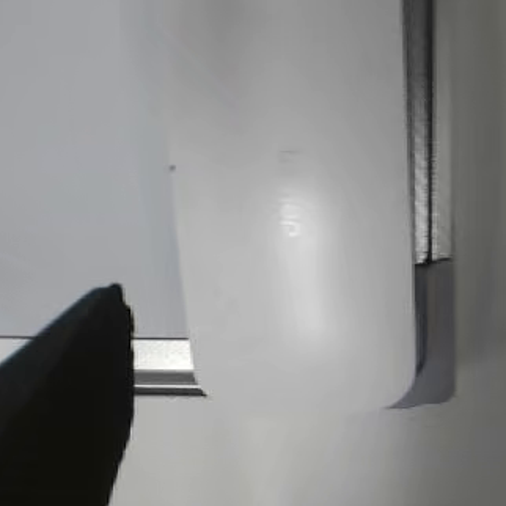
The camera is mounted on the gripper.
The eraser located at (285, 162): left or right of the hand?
left

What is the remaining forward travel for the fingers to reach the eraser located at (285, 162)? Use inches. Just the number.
3.7

